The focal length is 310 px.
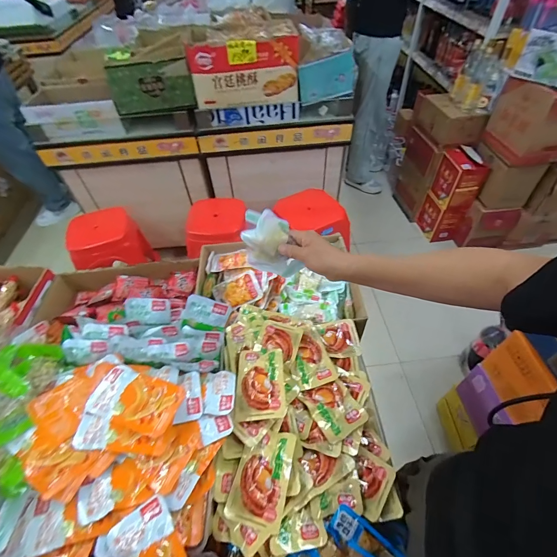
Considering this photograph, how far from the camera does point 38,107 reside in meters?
1.193

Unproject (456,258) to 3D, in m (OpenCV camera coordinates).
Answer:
(0.234, -0.026, 0.404)

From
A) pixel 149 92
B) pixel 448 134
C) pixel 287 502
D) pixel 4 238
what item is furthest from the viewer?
pixel 4 238

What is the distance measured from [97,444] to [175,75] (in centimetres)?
125.1

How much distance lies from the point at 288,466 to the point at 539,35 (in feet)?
6.269

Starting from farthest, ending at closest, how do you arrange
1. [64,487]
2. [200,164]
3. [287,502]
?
[200,164], [287,502], [64,487]

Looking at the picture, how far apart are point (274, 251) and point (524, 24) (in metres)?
1.850

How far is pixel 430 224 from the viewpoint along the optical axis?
1.917 m

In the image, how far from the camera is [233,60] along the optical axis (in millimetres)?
1111

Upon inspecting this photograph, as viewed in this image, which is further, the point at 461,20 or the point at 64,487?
the point at 461,20

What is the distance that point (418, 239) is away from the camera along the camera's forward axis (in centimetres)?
205.6

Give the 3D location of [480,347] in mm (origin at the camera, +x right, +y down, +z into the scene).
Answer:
(833, 286, 1267)

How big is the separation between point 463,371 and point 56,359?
1.498m

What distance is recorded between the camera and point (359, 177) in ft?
7.503

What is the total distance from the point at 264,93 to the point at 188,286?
88.5cm

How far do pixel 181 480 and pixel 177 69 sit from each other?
4.255 feet

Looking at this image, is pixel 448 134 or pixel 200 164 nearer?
pixel 200 164

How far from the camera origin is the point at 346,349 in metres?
0.563

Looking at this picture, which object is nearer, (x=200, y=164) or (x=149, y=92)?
(x=149, y=92)

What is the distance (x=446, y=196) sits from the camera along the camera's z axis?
1748 millimetres

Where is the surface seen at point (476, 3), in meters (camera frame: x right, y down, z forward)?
(1.125, -1.561, 1.740)

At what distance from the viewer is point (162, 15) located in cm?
156.1

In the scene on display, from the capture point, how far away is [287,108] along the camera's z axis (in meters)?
1.279
